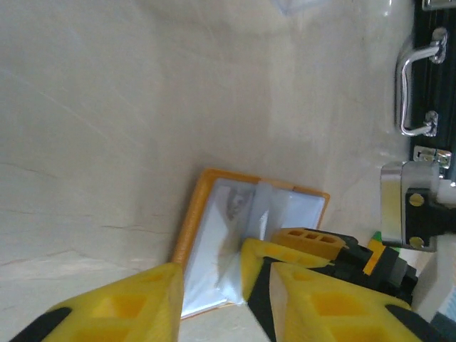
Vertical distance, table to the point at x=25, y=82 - 0 cm
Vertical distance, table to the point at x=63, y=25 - 0 cm
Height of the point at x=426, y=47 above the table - 2 cm
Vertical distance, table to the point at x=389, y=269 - 9 cm
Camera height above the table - 13 cm
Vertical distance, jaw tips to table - 7 cm
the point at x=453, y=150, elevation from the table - 5 cm
